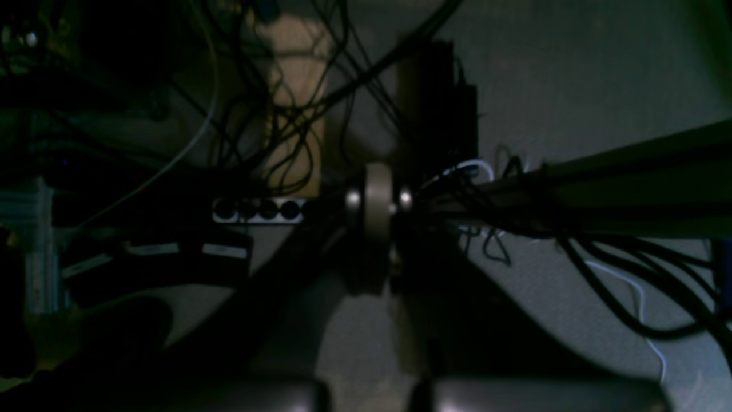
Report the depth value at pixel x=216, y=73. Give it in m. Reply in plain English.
0.692 m.
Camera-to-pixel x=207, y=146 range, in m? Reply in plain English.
0.685 m, roughly.
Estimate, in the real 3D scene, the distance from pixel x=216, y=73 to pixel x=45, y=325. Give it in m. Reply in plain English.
Around 0.652 m.
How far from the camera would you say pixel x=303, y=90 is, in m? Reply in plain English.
Its depth is about 0.706 m.
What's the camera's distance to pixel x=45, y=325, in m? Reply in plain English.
0.644 m, roughly.
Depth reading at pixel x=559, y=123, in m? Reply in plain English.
Its depth is about 0.734 m.
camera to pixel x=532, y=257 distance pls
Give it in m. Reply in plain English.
I'd estimate 0.696 m.
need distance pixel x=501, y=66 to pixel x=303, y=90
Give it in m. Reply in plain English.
It comes to 0.469 m.
